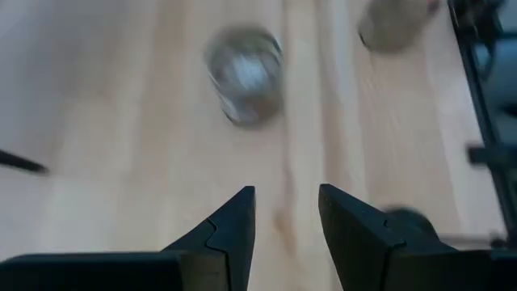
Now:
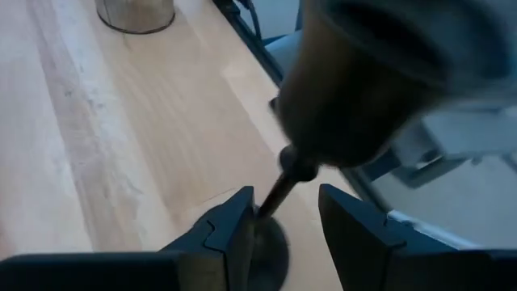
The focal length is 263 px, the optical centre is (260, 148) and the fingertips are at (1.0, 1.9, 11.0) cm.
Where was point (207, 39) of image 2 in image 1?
[434, 70]
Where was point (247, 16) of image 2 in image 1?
[483, 54]
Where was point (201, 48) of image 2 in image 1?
[426, 77]
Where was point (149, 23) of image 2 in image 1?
[393, 47]
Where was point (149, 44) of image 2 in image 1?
[388, 65]
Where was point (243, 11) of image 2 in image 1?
[481, 49]
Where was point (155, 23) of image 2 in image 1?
[398, 47]
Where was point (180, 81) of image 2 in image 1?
[400, 104]
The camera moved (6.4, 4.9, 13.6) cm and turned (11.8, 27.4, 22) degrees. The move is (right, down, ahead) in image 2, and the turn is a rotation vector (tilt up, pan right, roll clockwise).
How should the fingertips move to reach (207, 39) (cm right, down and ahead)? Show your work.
In image 1: (434, 70)
Lens distortion: small
Without the rotation = (434, 70) rotated by (-11.8, -27.4, -22) degrees = (263, 106)
Disparity in y = 106 - 39 = 67 px
Pixels from centre = 106 - 148 = -42 px
Depth = (focal length · move down - pixels from centre · move ahead) / disparity = (263 · 4.9 - (-42) · 13.6) / 67 = (1288.7 - (-571.2)) / 67 = 1859.9 / 67 = 27.8 cm
Right of the camera ≈ -5.7 cm
Down from the camera ≈ -11.7 cm
From the fingertips = (right, down, depth) - fingertips = (-5.7, -11.7, 27.8) - (1.0, 1.9, 11.0) = (-6.7, -13.6, 16.8) cm
Between the fingers? no
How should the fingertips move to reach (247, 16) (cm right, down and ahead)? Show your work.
In image 1: (483, 54)
Lens distortion: small
Without the rotation = (483, 54) rotated by (-11.8, -27.4, -22) degrees = (288, 87)
Disparity in y = 87 - 16 = 71 px
Pixels from centre = 87 - 148 = -61 px
Depth = (focal length · move down - pixels from centre · move ahead) / disparity = (263 · 4.9 - (-61) · 13.6) / 71 = (1288.7 - (-829.6)) / 71 = 2118.3 / 71 = 29.8 cm
Right of the camera = (x - centre x) · depth / focal length = (247 - 260) · 29.8 / 263 = -1.5 cm
Down from the camera = (y - centre y) · depth / focal length = (16 - 148) · 29.8 / 263 = -15.0 cm
From the fingertips = (right, down, depth) - fingertips = (-1.5, -15.0, 29.8) - (1.0, 1.9, 11.0) = (-2.5, -16.9, 18.8) cm
Between the fingers? no
